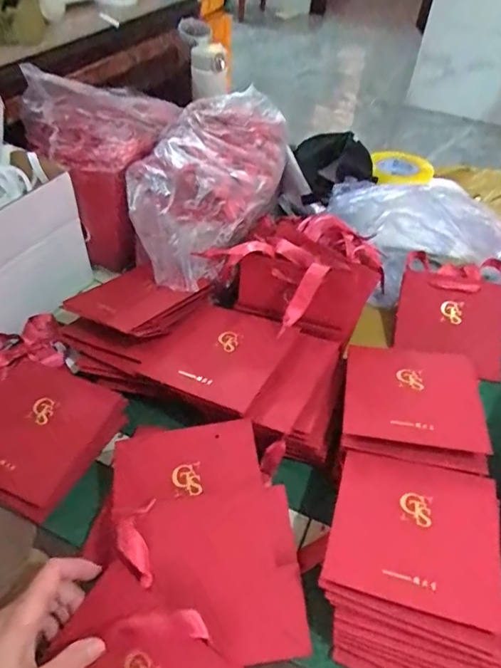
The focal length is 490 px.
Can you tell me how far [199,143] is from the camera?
2.056 feet

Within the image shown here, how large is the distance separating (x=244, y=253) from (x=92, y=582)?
36.2 cm

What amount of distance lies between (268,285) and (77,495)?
1.000 feet

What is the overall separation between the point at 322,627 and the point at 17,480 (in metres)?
0.330

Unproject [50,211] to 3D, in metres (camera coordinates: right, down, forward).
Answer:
(-0.223, -0.136, 0.543)

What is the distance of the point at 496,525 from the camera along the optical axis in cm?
43.2

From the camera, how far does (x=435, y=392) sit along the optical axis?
522 millimetres

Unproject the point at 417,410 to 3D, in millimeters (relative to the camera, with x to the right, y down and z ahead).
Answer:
(171, 78, 498)

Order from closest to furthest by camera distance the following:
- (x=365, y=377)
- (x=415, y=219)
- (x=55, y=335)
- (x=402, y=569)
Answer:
(x=402, y=569) → (x=365, y=377) → (x=55, y=335) → (x=415, y=219)

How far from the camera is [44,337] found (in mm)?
609

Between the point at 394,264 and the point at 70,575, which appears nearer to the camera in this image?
the point at 70,575

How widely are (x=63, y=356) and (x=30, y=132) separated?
1.024ft

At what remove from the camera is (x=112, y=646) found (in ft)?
1.275

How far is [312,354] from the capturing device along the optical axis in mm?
538

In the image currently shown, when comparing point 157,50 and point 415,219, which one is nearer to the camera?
point 415,219

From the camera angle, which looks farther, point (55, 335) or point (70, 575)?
point (55, 335)

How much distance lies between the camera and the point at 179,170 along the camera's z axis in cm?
59.4

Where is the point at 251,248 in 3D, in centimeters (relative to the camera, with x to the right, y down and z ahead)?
(0.1, -9.8, 56.2)

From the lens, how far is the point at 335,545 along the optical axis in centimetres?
41.1

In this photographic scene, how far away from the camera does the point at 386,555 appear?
41.0cm

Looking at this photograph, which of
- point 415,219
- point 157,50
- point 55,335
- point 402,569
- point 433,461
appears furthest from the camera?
point 157,50

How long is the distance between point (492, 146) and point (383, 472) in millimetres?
2081

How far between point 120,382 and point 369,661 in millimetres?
368
